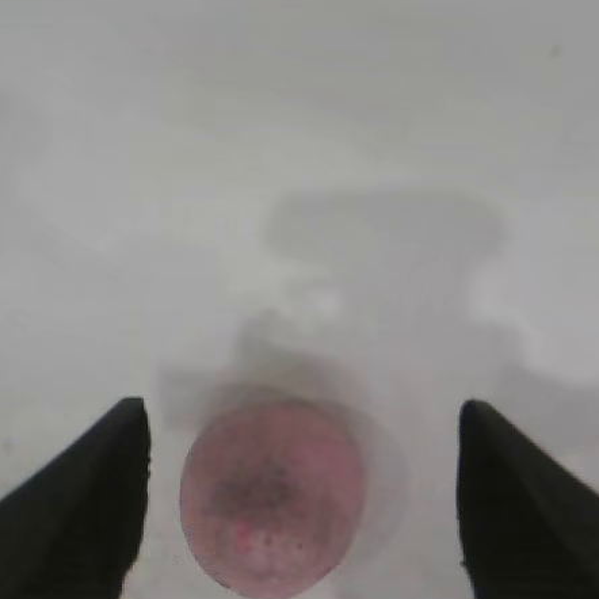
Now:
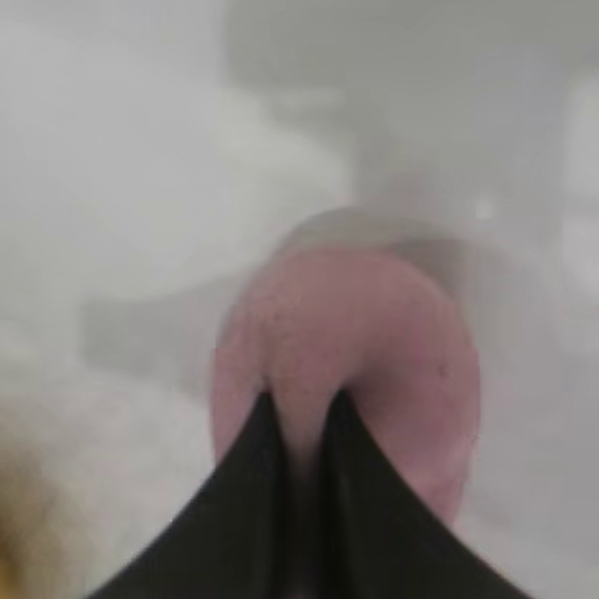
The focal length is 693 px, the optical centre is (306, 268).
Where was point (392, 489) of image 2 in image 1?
on the gripper
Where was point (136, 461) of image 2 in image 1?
out of view
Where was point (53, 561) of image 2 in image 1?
out of view
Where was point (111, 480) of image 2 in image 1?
out of view
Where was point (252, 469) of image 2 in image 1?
on the gripper
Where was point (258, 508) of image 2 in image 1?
on the gripper
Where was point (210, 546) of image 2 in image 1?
on the gripper
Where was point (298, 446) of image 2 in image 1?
on the gripper
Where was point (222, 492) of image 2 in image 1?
on the gripper
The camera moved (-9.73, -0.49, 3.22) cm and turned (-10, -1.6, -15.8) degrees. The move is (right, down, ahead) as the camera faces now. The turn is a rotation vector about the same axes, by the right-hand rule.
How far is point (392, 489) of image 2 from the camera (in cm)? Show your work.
Match in image 1: it moves with the camera, so can't triangulate
Estimated depth ≈ 9.0 cm
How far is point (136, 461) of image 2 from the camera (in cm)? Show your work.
Match in image 1: out of view, so can't triangulate
Estimated depth ≈ 24.5 cm
